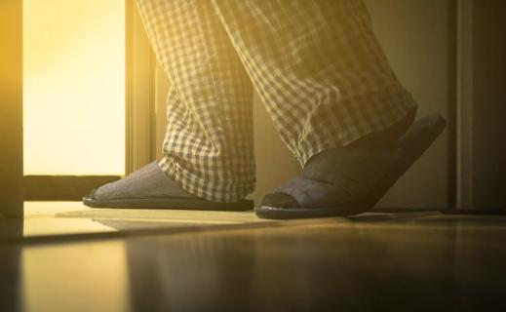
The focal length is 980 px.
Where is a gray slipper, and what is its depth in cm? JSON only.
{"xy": [350, 177], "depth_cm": 125.2}
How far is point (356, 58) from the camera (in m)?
1.301
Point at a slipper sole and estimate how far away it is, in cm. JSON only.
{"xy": [405, 162], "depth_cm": 128.7}
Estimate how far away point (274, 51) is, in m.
1.330
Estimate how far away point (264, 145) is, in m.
1.765
